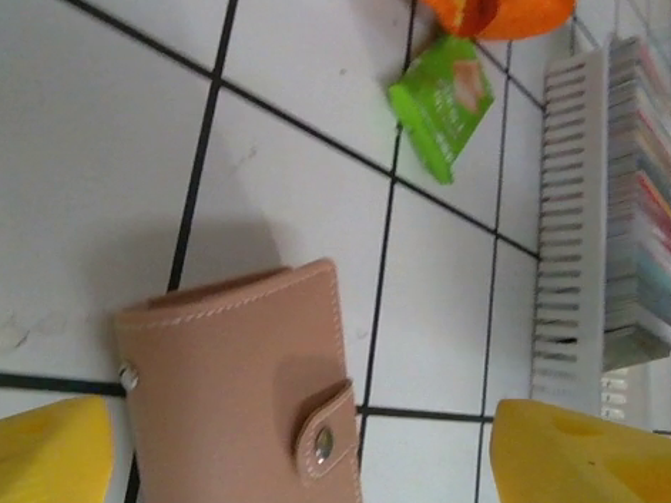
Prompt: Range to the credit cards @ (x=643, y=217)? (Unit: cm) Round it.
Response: about 34 cm

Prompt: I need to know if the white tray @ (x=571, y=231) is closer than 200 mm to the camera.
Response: no

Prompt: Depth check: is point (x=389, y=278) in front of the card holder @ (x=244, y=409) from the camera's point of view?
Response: no

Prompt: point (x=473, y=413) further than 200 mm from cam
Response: yes

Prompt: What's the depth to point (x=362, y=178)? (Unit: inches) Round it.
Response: about 9 in

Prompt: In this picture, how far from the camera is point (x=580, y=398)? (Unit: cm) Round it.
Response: about 32 cm

